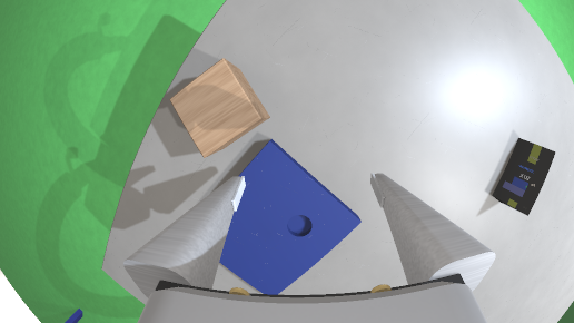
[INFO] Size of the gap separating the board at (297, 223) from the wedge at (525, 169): 18.9cm
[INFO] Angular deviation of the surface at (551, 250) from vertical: 90°
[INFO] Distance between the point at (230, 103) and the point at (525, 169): 34.6cm
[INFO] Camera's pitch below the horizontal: 78°
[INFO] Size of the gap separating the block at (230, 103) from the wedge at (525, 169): 29.5cm
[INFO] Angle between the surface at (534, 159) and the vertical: 23°
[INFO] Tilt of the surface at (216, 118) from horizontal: 0°
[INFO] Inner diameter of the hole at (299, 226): 2.5cm
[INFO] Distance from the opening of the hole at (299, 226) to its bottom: 0.7cm
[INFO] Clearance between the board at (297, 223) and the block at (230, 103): 1.8cm
